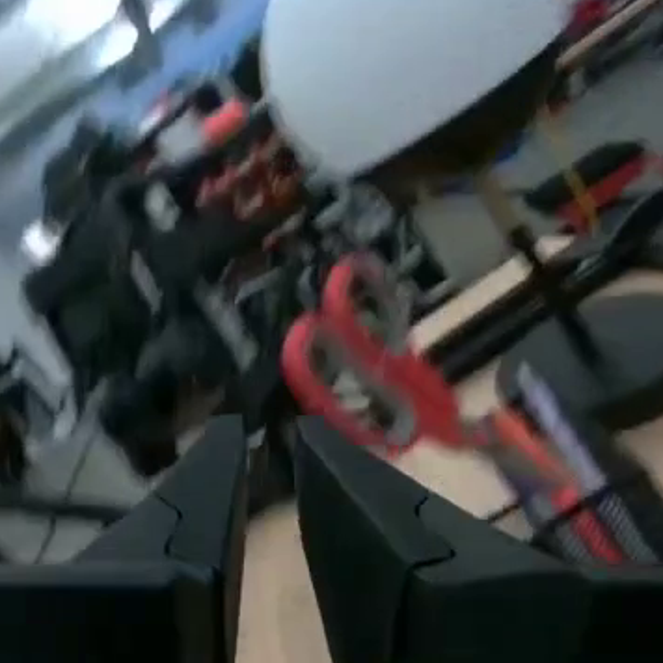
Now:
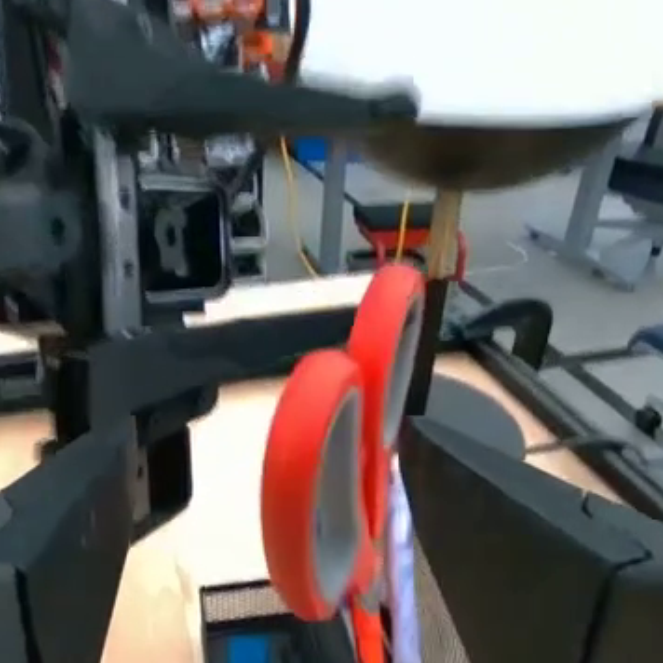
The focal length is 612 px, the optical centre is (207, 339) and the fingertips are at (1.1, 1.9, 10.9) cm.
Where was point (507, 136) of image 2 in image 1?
[469, 122]
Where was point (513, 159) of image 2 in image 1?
[493, 133]
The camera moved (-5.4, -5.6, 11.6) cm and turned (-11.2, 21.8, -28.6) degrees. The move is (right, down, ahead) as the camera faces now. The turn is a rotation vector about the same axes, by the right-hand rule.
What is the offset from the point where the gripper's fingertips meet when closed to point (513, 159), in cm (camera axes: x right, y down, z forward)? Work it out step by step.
In image 1: (493, 133)
Lens distortion: small
Corrected for the turn = (493, 133) rotated by (11.2, -21.8, 28.6) degrees = (345, 131)
Parallax in x = 345 − 513 = -168 px
Pixels from centre = 345 − 207 = 138 px
Depth = (focal length × move right − pixels from centre × move ahead) ÷ parallax = (612 × (-5.4) − 138 × 11.6) ÷ (-168) = (-3304.8 − 1600.8) ÷ (-168) = -4905.6 ÷ (-168) = 29.2 cm
Right of the camera = (x − centre x) × depth ÷ focal length = (513 − 207) × 29.2 ÷ 612 = 14.6 cm
Down from the camera = (y − centre y) × depth ÷ focal length = (159 − 339) × 29.2 ÷ 612 = -8.6 cm
Offset = (right, down, depth) − fingertips = (14.6, -8.6, 29.2) − (1.1, 1.9, 10.9) = (13.5, -10.5, 18.3) cm
Between the fingers? no
